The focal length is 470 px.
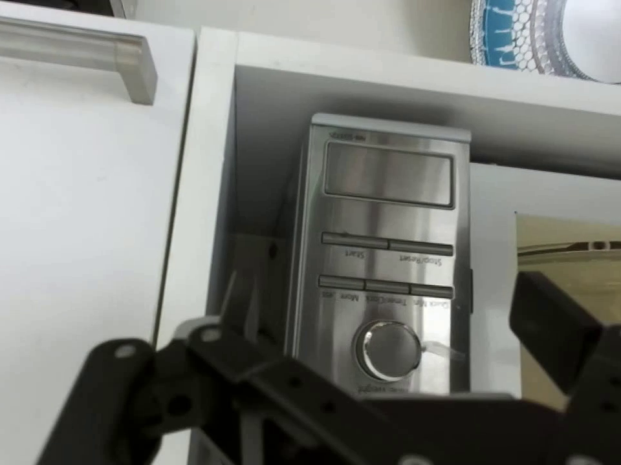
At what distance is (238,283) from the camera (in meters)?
0.143

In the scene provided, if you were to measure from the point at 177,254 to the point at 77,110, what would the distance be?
84 mm

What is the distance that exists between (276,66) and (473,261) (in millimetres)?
153

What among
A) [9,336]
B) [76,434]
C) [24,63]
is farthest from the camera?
[24,63]

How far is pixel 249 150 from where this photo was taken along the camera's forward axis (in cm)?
33.6

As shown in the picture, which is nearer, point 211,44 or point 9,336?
point 9,336

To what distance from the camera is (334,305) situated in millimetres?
227

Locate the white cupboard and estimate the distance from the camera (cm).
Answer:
(37, 214), 20.8 cm

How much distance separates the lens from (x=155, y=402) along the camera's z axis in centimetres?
10.7

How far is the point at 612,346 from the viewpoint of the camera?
0.375 feet

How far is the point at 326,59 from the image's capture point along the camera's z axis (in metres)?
0.240

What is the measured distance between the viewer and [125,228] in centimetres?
21.3

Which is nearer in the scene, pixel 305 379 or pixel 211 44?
pixel 305 379

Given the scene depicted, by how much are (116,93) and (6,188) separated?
6.6 cm

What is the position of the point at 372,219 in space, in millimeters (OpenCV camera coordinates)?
(31, -6, 241)

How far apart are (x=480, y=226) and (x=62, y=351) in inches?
8.95

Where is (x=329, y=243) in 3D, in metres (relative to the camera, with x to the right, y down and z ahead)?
(0.009, 0.005, 0.236)

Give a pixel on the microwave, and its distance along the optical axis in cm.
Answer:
(393,262), 23.6 cm

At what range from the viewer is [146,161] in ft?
0.724
